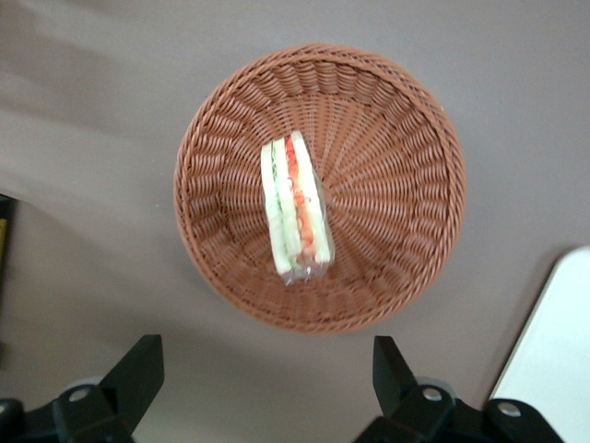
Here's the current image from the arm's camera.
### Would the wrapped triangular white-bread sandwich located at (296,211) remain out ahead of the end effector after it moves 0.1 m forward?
yes

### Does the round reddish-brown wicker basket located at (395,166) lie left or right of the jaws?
right

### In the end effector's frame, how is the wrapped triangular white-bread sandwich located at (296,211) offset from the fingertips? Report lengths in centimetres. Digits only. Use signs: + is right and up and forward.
(1.2, 3.9, 16.4)

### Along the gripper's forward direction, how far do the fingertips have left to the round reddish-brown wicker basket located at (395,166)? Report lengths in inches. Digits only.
9.4

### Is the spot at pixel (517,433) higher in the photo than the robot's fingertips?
no

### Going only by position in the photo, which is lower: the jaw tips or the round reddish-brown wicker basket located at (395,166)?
the jaw tips

